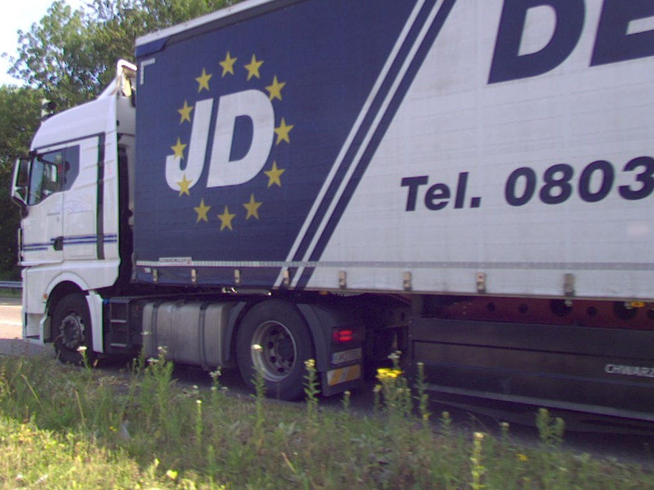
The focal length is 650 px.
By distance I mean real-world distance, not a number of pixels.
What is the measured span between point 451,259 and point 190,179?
10.6 ft

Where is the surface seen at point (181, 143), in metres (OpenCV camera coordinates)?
(-1.65, -1.11, 7.26)

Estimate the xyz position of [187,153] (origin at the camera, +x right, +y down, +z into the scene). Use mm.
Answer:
(-1543, -985, 7102)

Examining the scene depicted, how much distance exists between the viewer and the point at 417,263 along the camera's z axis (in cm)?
539

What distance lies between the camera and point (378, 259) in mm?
5619

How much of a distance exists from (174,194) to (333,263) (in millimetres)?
2364

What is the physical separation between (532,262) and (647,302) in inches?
31.0

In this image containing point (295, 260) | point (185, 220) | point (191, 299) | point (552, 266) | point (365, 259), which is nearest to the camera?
point (552, 266)

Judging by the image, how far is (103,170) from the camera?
8.08 metres

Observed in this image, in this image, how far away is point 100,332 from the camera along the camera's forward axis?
26.4 feet

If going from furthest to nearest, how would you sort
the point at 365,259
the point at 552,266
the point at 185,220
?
1. the point at 185,220
2. the point at 365,259
3. the point at 552,266

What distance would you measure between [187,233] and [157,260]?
0.60 metres

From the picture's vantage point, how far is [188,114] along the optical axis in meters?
7.15

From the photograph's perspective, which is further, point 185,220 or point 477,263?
point 185,220

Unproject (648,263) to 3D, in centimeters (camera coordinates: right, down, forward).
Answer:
(212, 12, 439)

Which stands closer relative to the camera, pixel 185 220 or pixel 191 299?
pixel 185 220

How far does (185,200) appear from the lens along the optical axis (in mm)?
7151

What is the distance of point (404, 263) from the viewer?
5475mm

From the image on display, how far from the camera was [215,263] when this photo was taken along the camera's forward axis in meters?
6.80

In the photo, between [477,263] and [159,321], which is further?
[159,321]

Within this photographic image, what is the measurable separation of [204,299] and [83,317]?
1740 mm

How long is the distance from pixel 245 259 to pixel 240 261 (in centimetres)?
8

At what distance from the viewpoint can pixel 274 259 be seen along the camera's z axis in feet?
20.7
